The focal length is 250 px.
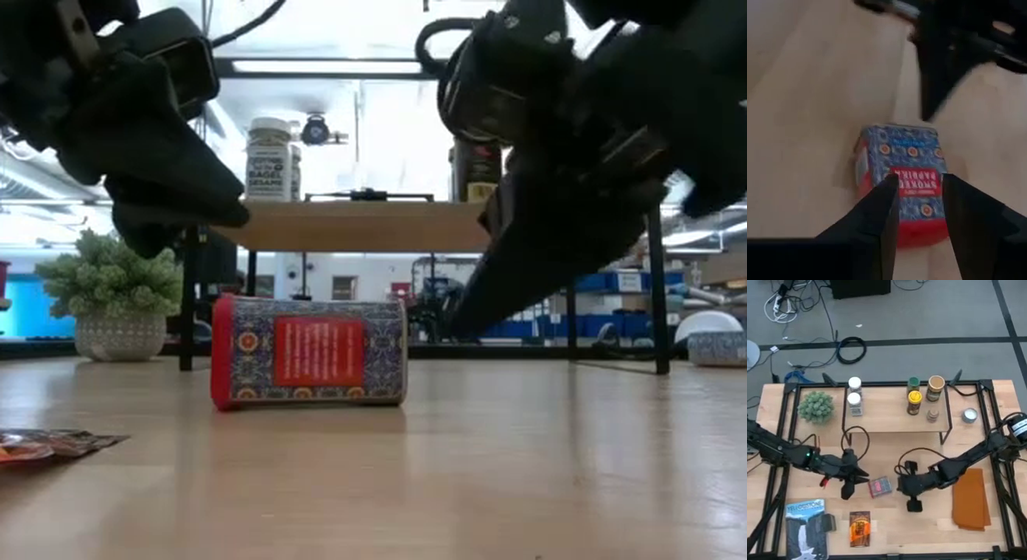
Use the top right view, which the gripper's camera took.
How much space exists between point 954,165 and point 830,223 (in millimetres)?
135

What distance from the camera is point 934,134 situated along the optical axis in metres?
0.201

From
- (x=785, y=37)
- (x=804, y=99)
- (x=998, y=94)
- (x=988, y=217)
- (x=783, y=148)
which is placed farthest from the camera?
(x=998, y=94)

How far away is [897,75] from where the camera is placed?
0.302 metres

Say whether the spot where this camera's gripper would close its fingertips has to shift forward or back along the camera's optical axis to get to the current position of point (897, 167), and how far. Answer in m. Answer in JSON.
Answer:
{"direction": "forward", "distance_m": 0.063}

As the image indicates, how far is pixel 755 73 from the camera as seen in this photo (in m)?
0.234

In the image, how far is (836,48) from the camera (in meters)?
0.293

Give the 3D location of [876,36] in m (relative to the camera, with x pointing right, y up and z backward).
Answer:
(-0.014, 0.137, -0.334)

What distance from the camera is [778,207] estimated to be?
17.6 cm

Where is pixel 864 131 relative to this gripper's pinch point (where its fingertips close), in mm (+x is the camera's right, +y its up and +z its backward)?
(-31, 26, -77)

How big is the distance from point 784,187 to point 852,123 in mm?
85

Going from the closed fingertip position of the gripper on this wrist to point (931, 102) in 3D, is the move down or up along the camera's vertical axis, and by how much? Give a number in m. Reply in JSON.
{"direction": "up", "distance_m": 0.053}

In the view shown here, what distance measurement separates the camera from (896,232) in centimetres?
9.1

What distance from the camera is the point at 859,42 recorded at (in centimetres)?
31.3

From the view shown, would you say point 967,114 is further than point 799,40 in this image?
Yes

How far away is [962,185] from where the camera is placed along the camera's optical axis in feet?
0.297

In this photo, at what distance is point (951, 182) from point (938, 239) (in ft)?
0.304

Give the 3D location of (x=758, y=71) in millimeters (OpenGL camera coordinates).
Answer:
(-118, 63, -237)

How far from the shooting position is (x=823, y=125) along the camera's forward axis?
8.93 inches

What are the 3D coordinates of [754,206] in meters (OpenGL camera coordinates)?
(-0.089, -0.045, -0.172)

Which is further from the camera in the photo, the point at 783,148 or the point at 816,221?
the point at 783,148

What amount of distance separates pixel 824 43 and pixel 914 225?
9.12 inches

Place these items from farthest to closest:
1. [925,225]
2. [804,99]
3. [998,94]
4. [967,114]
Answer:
1. [998,94]
2. [967,114]
3. [804,99]
4. [925,225]

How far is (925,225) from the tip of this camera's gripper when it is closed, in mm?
56

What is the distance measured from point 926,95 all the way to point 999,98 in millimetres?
191

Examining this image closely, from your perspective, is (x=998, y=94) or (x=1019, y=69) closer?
(x=1019, y=69)

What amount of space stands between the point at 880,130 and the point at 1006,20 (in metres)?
0.134
